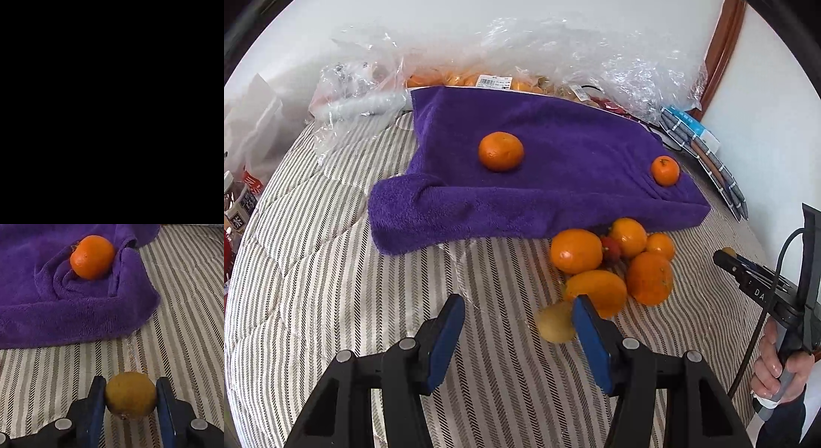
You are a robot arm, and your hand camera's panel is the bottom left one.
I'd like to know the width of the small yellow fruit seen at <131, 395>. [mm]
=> 25
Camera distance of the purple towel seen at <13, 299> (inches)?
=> 7.6
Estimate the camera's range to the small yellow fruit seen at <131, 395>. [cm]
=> 9.9
